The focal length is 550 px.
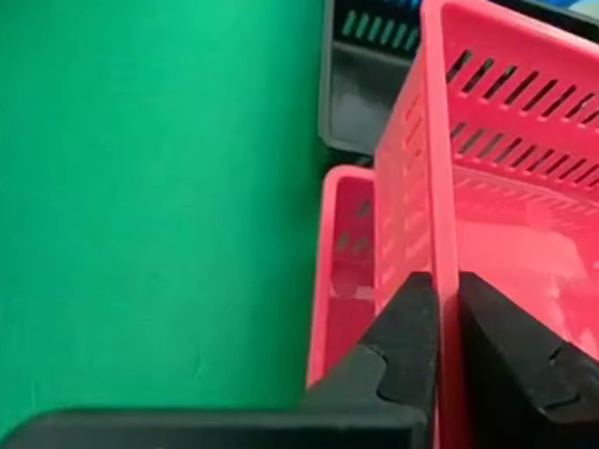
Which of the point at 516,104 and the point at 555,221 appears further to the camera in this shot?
the point at 555,221

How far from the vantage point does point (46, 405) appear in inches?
7.69

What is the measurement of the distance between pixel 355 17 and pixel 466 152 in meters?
0.12

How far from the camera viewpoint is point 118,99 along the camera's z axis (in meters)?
0.24

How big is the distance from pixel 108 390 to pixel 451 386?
0.15 metres

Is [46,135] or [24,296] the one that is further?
[46,135]

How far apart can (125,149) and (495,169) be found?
0.15 meters

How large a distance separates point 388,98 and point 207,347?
0.490ft

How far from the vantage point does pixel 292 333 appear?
0.22 m

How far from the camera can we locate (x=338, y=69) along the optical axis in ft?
0.91

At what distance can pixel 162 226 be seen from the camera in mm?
228

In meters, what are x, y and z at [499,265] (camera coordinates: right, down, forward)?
(0.068, 0.014, 0.182)

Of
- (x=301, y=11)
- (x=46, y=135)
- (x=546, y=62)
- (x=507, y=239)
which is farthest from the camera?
(x=301, y=11)

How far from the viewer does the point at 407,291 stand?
0.309 ft

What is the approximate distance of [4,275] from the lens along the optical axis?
0.682 ft

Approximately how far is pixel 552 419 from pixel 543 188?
16.1 cm

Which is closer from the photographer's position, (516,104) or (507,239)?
(516,104)

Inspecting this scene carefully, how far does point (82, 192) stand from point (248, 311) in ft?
0.26

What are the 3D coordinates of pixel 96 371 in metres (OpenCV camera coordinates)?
(-0.067, 0.049, 0.202)

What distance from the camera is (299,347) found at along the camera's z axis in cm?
22.1

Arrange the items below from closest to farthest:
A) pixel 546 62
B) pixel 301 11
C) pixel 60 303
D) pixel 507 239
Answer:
1. pixel 546 62
2. pixel 507 239
3. pixel 60 303
4. pixel 301 11

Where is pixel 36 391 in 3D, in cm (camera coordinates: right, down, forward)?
(-8.4, 5.4, 19.6)

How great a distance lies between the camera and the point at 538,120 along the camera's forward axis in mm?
166
